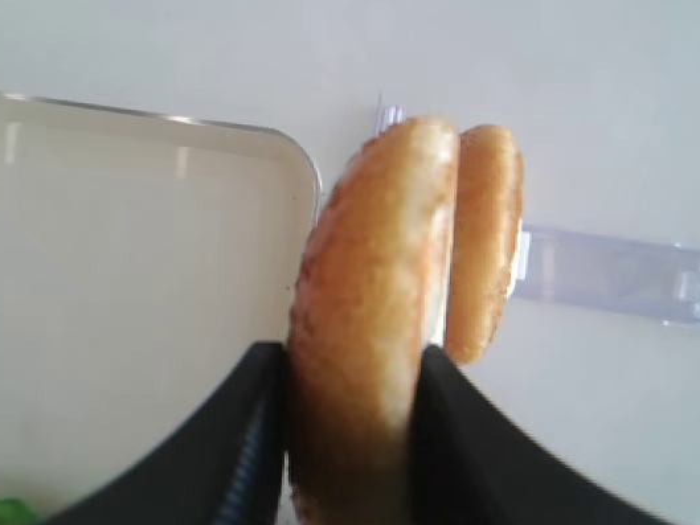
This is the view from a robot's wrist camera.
Q: Where along the depth axis is the spot at pixel column 455, row 406, counting from the camera (mm)? Leave out the unit.
A: 92
Q: Where along the depth axis is the spot at pixel column 7, row 45, counting from the camera (mm)? Leave out the unit.
A: 315
Q: Where along the depth axis is the spot at pixel column 529, row 411, counting from the camera (mm)? Leave out the unit.
A: 299
